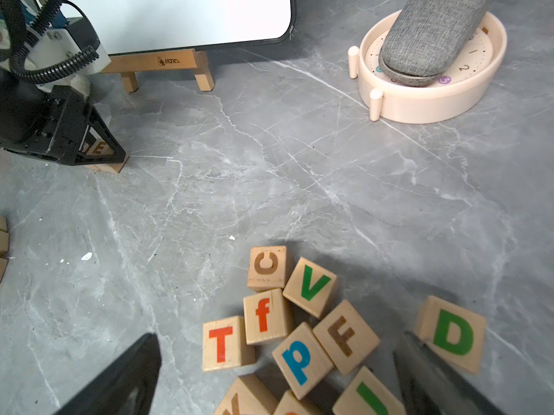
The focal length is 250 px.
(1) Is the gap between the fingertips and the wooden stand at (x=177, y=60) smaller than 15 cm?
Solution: No
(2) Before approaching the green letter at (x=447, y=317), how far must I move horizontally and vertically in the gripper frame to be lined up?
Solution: Right: 10.5 cm, then down: 3.6 cm
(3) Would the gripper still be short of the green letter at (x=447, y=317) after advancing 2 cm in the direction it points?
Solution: Yes
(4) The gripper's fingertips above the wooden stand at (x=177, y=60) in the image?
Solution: No
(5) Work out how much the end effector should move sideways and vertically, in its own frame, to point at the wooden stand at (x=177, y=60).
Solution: Left: 12.3 cm, then up: 9.8 cm
